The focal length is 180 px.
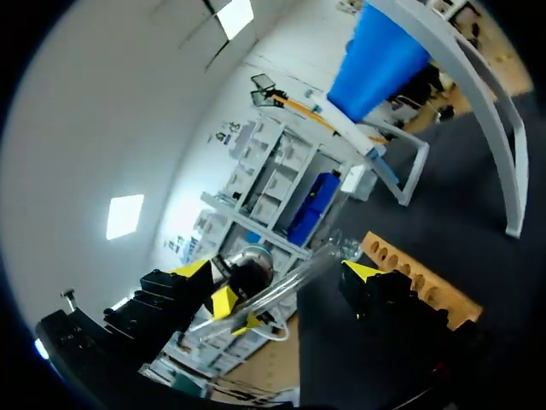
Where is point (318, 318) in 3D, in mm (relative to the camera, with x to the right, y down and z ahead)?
(115, 324, 406)

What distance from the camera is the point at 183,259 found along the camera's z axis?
2.67 metres

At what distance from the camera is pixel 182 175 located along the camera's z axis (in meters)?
2.53

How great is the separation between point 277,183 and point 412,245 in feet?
5.55

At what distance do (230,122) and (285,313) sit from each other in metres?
2.76

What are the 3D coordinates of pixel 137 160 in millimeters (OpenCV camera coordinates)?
(-1638, -463, 1625)

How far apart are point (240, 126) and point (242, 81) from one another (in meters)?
0.78

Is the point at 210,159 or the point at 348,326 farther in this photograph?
the point at 210,159

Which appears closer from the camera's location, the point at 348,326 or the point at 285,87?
the point at 348,326

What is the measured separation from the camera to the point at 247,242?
6.756 ft

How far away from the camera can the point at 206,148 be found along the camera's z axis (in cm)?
245.5

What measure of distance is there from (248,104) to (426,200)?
259.2cm

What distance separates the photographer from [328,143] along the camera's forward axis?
90.70 inches

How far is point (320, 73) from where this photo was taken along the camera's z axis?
2.23m

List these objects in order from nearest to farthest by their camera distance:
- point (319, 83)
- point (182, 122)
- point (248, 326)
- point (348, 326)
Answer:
point (248, 326), point (348, 326), point (182, 122), point (319, 83)

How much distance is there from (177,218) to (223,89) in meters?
2.19

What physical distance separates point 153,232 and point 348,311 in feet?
11.04

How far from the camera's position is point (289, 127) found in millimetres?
2169

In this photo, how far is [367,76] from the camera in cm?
15.1

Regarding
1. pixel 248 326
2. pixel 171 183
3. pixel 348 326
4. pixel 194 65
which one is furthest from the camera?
pixel 171 183

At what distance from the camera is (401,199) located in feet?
1.09

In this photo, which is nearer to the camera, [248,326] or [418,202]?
[248,326]

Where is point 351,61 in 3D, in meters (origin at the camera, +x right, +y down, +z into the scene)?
(0.086, -0.157, 0.148)
